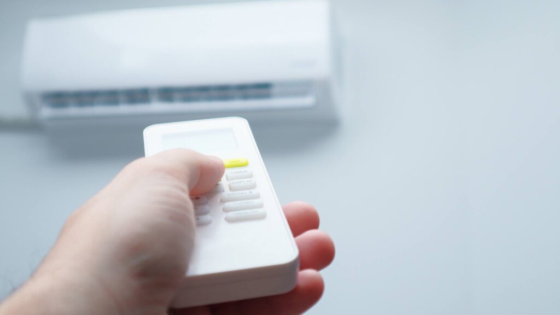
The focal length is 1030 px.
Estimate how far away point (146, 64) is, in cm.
81.9
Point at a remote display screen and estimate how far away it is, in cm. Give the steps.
Pixel: (202, 140)
Edges: (162, 140), (236, 140)
Apparent span = 236 - 162 = 74 px
Actual span ≈ 4.5 cm
Distance = focal length * actual span / apparent span = 1030 * 4.5 / 74 = 62.6 cm
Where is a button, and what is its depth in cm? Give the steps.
Pixel: (242, 205)
Edges: (222, 208), (262, 203)
Apparent span = sqrt((262 - 222)^2 + (208 - 203)^2) = 40 px
Actual span ≈ 2.2 cm
Distance = focal length * actual span / apparent span = 1030 * 2.2 / 40 = 56.6 cm
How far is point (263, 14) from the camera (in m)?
0.83
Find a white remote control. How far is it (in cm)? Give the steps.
Pixel: (231, 218)
Edges: (206, 120), (253, 297)
Apparent span = sqrt((253 - 206)^2 + (297 - 120)^2) = 183 px
Actual span ≈ 9.8 cm
Distance = focal length * actual span / apparent span = 1030 * 9.8 / 183 = 55.2 cm
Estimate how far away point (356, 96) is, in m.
0.82
